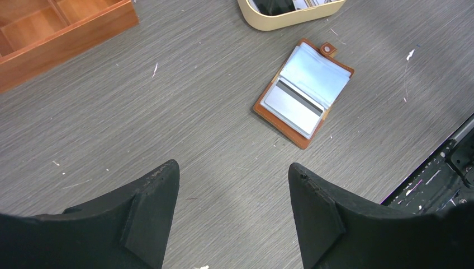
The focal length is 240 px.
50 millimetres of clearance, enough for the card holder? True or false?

False.

